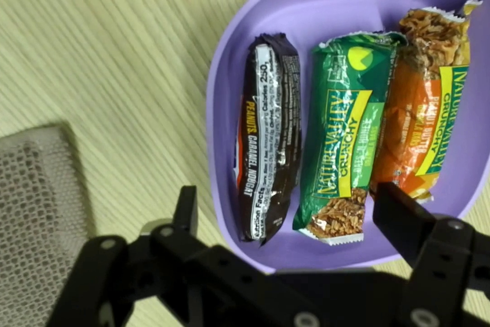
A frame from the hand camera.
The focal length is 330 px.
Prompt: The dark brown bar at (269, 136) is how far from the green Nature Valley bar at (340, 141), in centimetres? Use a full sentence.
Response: Measured in 3D, the distance from the green Nature Valley bar at (340, 141) to the dark brown bar at (269, 136) is 4.3 cm.

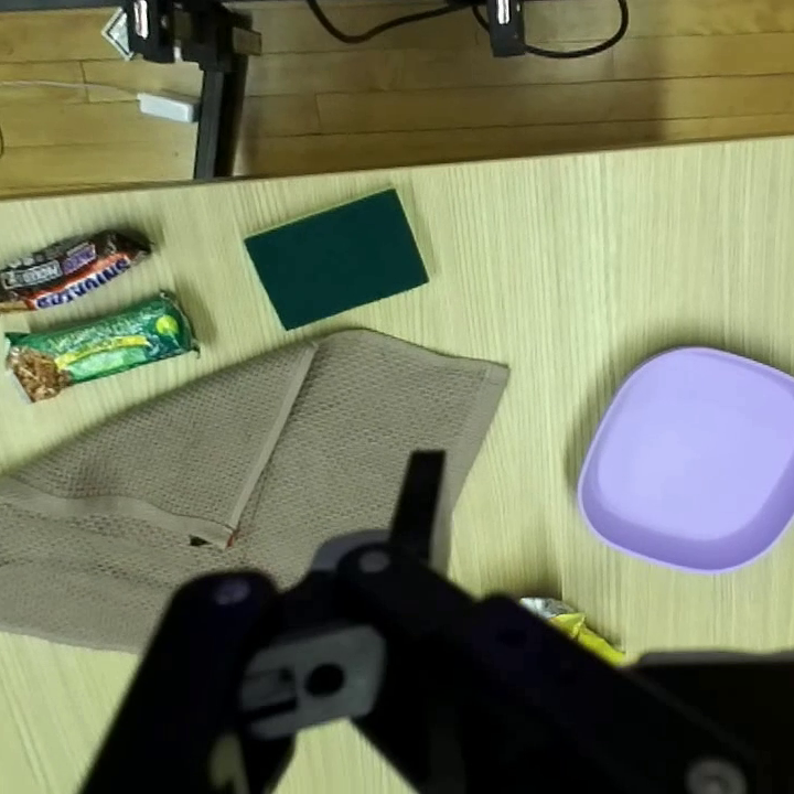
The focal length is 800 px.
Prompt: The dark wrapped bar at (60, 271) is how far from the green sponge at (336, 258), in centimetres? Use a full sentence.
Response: Measured in 3D, the distance from the green sponge at (336, 258) to the dark wrapped bar at (60, 271) is 18.3 cm.

